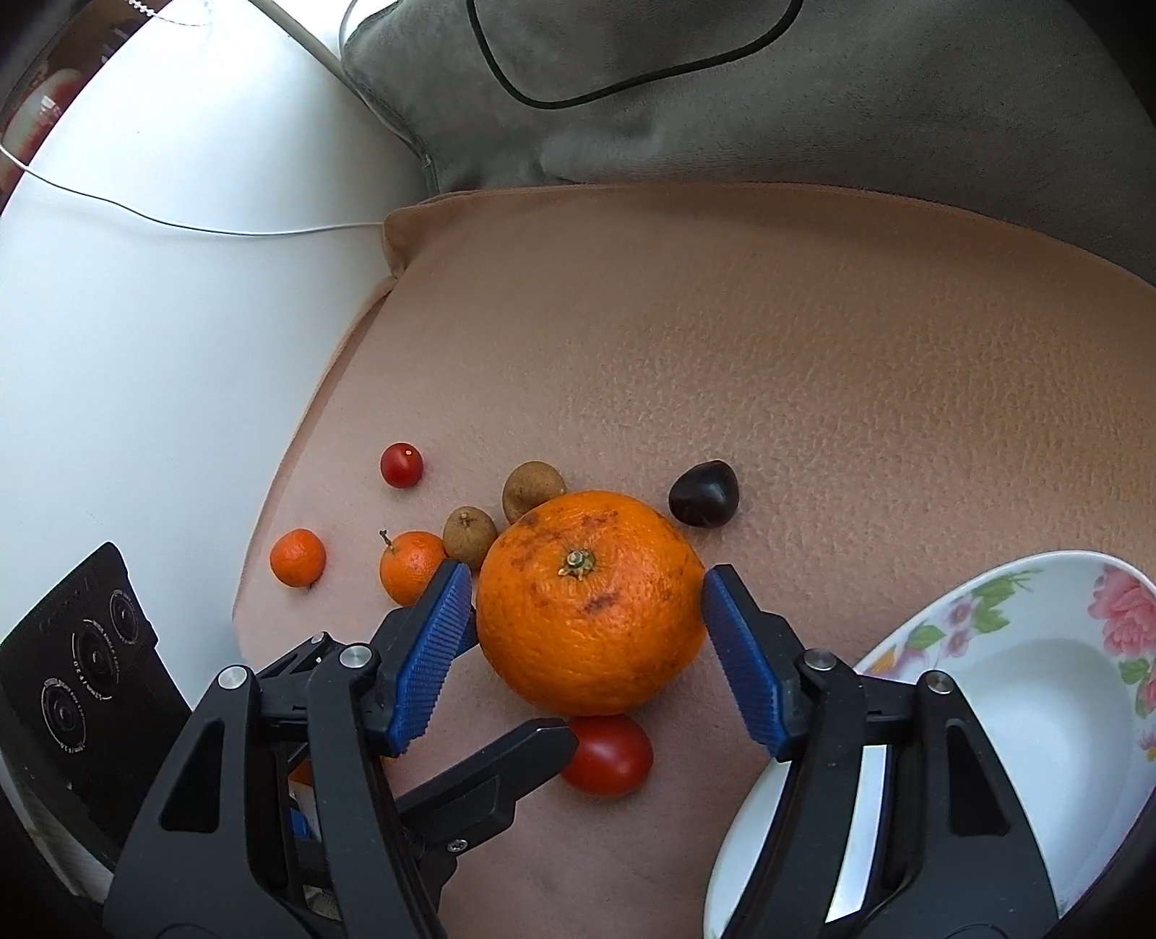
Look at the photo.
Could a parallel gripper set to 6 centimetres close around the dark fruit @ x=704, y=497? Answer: yes
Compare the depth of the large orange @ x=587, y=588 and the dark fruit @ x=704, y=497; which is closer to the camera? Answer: large orange
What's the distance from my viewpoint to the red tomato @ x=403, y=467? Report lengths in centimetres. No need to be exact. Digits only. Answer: 23
